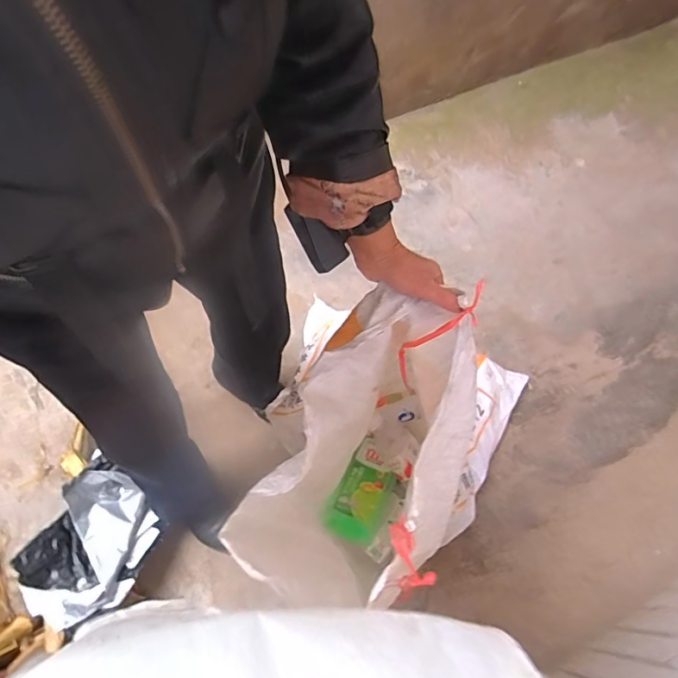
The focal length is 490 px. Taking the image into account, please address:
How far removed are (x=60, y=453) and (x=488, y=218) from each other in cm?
121.4

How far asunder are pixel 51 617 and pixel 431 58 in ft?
4.935

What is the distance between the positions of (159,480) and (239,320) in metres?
0.350

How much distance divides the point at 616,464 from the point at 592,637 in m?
0.342

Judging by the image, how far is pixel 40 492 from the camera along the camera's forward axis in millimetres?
965

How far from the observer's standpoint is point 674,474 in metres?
1.005

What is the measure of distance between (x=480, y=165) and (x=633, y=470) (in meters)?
0.931

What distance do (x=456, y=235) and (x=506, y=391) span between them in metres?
0.545

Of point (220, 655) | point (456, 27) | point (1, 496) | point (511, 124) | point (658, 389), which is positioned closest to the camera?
point (220, 655)

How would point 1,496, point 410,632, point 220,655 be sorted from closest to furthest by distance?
1. point 220,655
2. point 410,632
3. point 1,496

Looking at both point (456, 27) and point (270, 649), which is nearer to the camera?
point (270, 649)

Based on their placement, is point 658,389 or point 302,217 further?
point 658,389

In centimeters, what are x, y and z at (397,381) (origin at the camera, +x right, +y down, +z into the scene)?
(10.4, 7.7, 87.2)

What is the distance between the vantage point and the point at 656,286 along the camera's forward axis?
4.224 feet

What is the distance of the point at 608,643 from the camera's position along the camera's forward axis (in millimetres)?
832

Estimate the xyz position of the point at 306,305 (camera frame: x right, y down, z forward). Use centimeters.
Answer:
(-7.9, -8.1, 119.1)

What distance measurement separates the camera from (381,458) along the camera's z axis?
0.856 meters

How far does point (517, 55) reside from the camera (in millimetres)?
1506

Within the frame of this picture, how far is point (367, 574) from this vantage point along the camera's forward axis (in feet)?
2.688

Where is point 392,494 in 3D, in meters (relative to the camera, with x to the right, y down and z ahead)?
(0.096, 0.283, 0.883)

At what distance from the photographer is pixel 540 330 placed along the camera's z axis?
47.81 inches

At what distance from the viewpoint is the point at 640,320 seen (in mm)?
1253
